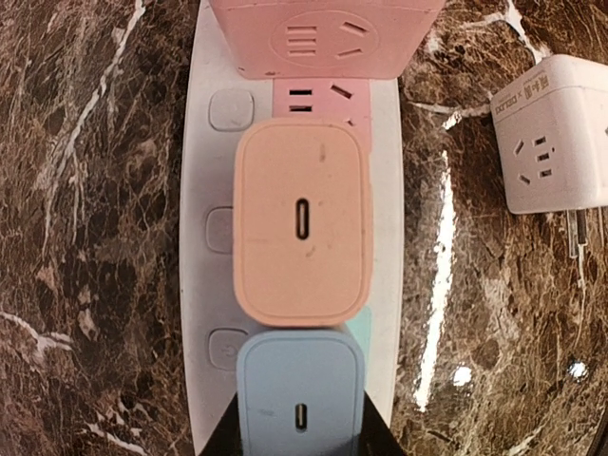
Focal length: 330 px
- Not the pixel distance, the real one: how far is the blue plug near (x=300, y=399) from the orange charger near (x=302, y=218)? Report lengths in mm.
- 39 mm
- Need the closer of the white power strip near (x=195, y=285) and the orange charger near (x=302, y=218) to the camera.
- the orange charger
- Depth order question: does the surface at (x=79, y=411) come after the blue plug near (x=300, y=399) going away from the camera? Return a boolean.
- true
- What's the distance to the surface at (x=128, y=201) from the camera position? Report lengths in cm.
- 13.8 cm
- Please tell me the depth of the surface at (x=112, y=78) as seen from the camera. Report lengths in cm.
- 13.9 cm
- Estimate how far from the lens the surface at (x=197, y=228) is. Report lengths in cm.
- 10.7 cm
